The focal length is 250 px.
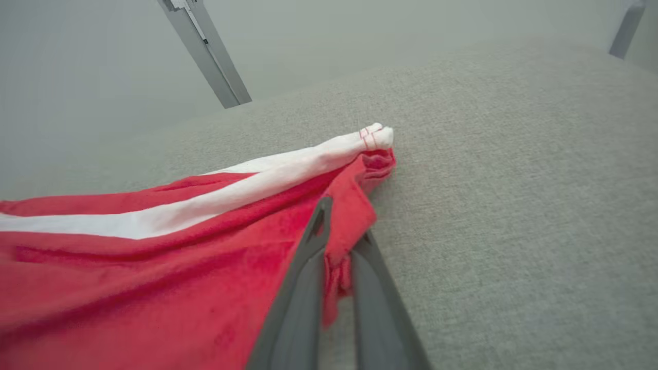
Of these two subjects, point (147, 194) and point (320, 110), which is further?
point (320, 110)

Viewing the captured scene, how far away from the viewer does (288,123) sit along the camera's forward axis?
256mm

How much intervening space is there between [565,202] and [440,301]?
92 millimetres

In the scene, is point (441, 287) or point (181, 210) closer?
point (441, 287)

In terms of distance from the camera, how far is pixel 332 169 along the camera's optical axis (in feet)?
0.50

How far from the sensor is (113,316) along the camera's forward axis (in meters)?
0.13

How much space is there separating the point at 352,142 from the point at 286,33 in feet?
1.66

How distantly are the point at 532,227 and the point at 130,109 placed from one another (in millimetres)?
811

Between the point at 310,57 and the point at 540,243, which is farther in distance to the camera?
the point at 310,57

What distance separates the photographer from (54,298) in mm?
141

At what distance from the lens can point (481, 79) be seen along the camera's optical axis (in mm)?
234

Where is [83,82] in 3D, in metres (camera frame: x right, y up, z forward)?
(-0.576, 0.237, 0.568)

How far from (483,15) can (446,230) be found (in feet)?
2.03

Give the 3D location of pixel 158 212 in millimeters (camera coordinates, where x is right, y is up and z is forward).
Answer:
(-115, -19, 168)

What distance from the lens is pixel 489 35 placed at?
56.2 cm

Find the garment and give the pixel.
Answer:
(154, 267)

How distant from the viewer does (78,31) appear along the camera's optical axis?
0.50 m

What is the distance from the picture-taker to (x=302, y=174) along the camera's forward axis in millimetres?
154
